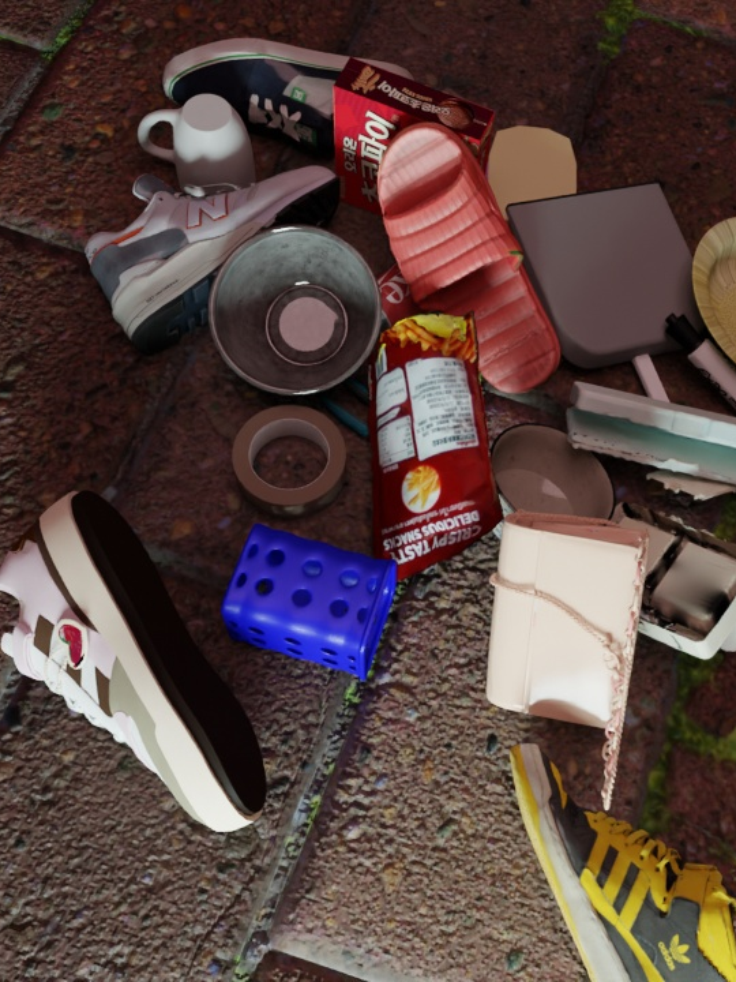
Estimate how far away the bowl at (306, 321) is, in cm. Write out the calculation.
Edges: (207, 312), (383, 312)
Physical span across the line of sight ≈ 15.1 cm
Span in the image = 383 − 207 = 176 px
Focal length ≈ 1250 px
Distance from the camera = focal length × physical span / span in the image = 1250 × 15.1 / 176 = 107.2 cm
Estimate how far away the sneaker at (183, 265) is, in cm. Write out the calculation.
Edges: (121, 330), (324, 166)
Physical span across the line of sight ≈ 23.1 cm
Span in the image = √((324 − 121)² + (330 − 166)²) = 261 px
Distance from the camera = focal length × physical span / span in the image = 1250 × 23.1 / 261 = 110.6 cm
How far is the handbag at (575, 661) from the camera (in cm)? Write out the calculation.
Edges: (639, 532), (601, 808)
Physical span across the line of sight ≈ 20.3 cm
Span in the image = √((639 − 601)² + (808 − 532)²) = 279 px
Distance from the camera = focal length × physical span / span in the image = 1250 × 20.3 / 279 = 90.9 cm
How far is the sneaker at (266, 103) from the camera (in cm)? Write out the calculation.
Edges: (163, 71), (332, 106)
Physical span across the line of sight ≈ 16.3 cm
Span in the image = √((332 − 163)² + (106 − 71)²) = 173 px
Distance from the camera = focal length × physical span / span in the image = 1250 × 16.3 / 173 = 117.8 cm
